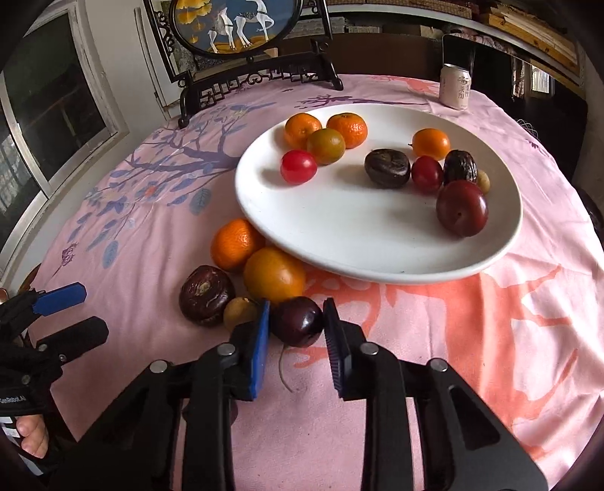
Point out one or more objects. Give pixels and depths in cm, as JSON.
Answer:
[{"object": "plate", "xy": [340, 234], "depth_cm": 16.2}, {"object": "dark plum", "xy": [297, 321], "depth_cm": 10.8}, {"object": "longan", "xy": [240, 312], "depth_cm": 12.2}]

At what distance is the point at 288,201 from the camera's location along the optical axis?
0.190m

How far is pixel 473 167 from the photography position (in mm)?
135

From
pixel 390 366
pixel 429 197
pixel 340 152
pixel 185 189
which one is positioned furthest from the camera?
pixel 185 189

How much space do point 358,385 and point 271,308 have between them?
0.065 meters

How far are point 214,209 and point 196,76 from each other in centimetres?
151.7

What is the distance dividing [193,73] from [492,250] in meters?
1.695

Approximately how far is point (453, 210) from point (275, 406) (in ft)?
0.530

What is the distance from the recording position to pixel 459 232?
0.132 meters

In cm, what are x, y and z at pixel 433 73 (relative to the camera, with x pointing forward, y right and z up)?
(71.2, 62.5, 80.1)

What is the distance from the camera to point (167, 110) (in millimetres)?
1138

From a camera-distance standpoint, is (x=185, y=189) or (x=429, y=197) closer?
(x=429, y=197)

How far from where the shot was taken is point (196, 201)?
228mm

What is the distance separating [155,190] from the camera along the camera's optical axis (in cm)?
26.9

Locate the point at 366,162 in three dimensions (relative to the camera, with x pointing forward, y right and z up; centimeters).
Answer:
(18.3, 5.8, 7.1)

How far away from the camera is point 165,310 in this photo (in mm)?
151

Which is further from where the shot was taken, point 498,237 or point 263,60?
point 263,60

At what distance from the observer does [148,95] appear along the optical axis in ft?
3.185
